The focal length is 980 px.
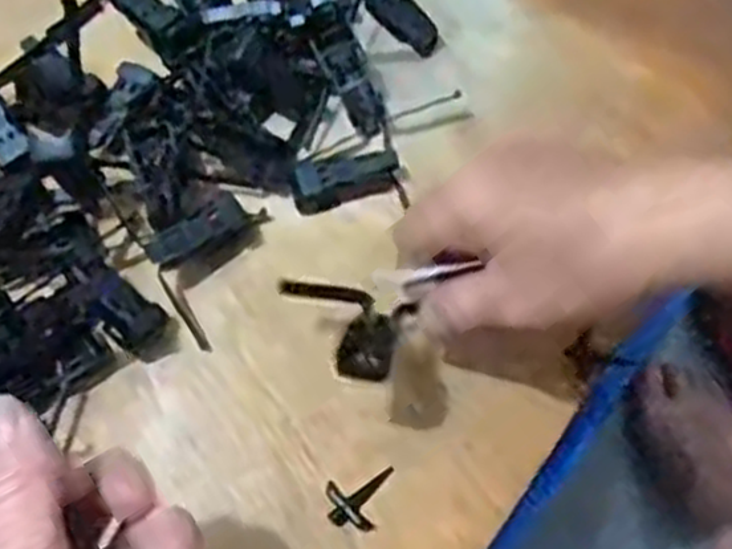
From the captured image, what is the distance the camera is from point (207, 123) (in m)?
0.441

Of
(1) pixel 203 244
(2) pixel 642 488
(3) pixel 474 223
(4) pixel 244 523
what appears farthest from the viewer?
(2) pixel 642 488

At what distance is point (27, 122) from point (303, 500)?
213 millimetres

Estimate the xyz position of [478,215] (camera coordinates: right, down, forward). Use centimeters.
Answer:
(3.7, -2.0, 32.7)

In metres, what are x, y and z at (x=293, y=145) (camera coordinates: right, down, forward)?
(-0.033, -0.059, 0.449)

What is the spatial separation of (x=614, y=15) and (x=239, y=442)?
10.69 inches

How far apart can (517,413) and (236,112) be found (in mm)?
183

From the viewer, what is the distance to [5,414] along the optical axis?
26.3cm

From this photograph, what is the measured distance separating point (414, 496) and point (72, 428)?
143 millimetres

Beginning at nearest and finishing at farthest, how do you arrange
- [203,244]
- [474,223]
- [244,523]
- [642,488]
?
[474,223]
[244,523]
[203,244]
[642,488]

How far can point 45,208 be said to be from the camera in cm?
41.6

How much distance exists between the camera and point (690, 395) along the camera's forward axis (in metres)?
0.699

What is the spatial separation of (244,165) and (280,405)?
4.40 inches

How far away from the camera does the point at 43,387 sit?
391 mm

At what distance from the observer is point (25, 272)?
407 millimetres

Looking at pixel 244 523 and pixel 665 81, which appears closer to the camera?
pixel 244 523

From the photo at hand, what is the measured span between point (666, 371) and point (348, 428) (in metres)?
0.373

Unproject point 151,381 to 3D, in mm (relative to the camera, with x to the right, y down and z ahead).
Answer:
(-90, 45, 409)

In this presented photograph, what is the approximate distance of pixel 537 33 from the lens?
479 mm

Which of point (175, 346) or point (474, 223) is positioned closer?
point (474, 223)

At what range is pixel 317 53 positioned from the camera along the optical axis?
444mm

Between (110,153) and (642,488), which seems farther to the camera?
(642,488)

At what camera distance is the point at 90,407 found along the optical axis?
405 mm
